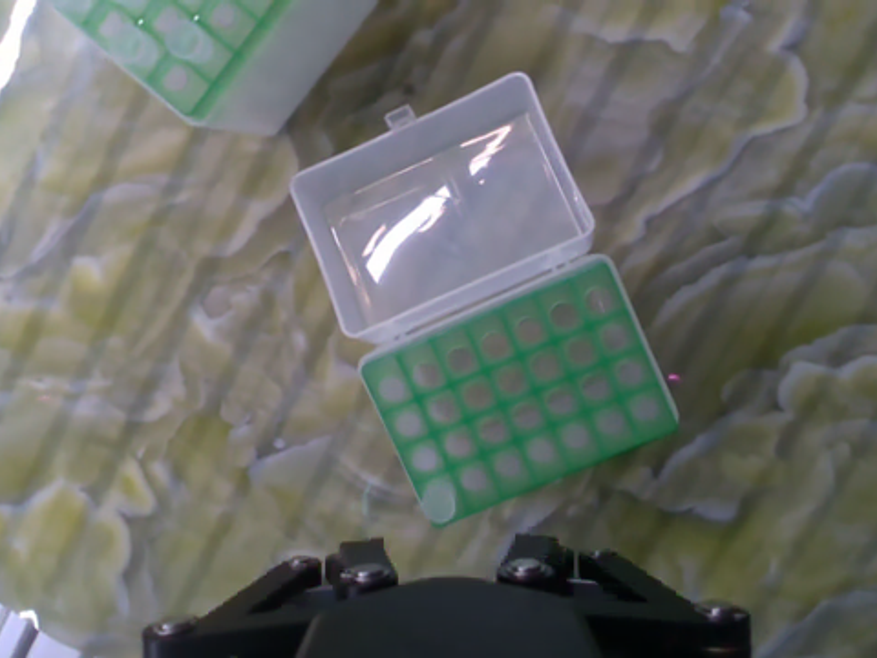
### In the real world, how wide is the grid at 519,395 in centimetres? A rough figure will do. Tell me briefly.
8 centimeters or so.

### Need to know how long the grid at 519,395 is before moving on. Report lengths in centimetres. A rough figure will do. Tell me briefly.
12 centimeters, roughly.

